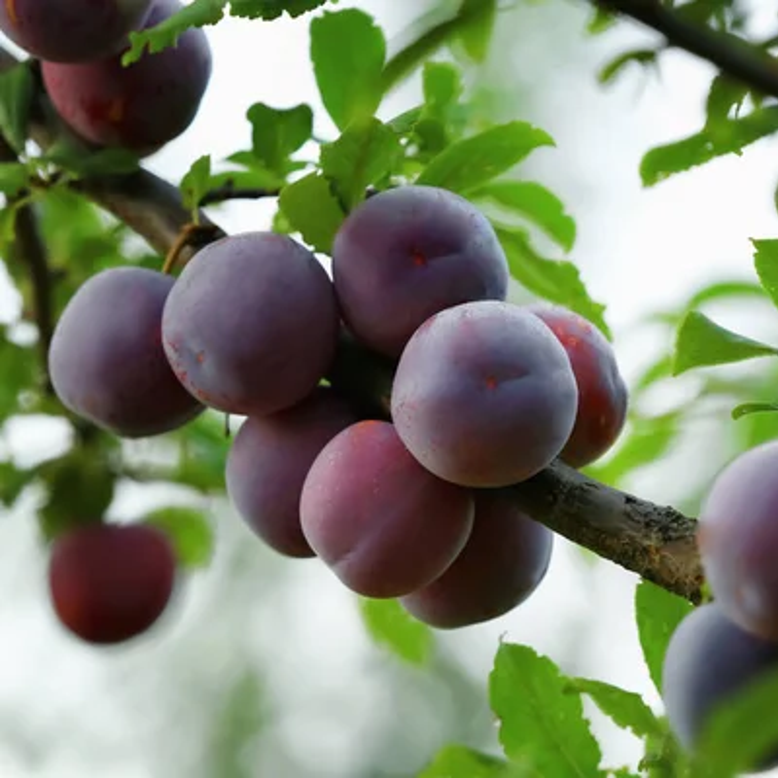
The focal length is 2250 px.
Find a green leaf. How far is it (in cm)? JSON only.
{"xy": [714, 144], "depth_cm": 55.2}
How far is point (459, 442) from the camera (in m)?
0.58
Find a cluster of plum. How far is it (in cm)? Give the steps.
Position in the image: (341, 409)
Edges: (76, 413), (625, 393)
Span in pixels = sqrt((625 - 76)^2 + (413 - 393)^2) = 549 px
True span: about 15.5 cm
Distance = focal length * true span / span in pixels = 2250 * 15.5 / 549 = 63.5 cm
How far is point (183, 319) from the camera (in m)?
0.64
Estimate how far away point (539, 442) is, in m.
0.59
